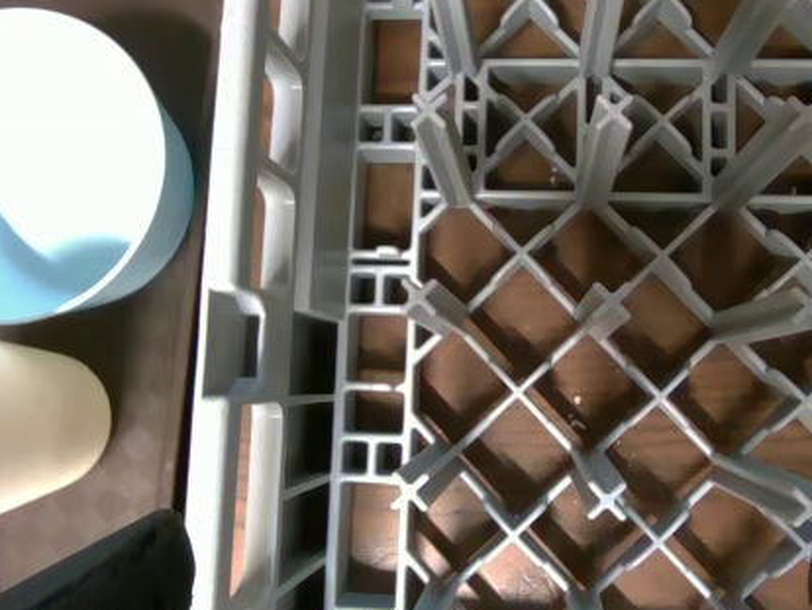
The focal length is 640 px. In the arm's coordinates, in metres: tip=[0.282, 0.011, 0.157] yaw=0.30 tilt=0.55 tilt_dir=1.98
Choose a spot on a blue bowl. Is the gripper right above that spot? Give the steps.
Blue bowl: at (16, 157)
Spot straight below the gripper: (521, 463)
Offset right in the picture ≈ -0.220 m
Offset up in the picture ≈ 0.129 m
Picture right, in the arm's axes = (cos(yaw), sin(yaw)) = (cos(0.30), sin(0.30)) = (0.955, 0.296)
Picture up, in the arm's axes = (-sin(yaw), cos(yaw)) = (-0.296, 0.955)
Move = offset right × picture right + offset up × picture up = -0.220 × (0.955, 0.296) + 0.129 × (-0.296, 0.955) = (-0.248, 0.058) m
Goal = tip + move = (0.282, 0.011) + (-0.248, 0.058) = (0.034, 0.069) m
Length of the move = √((-0.248)² + 0.058²) = 0.255 m
Lined up (within 0.02 m)? 0.255 ≥ 0.02, so no
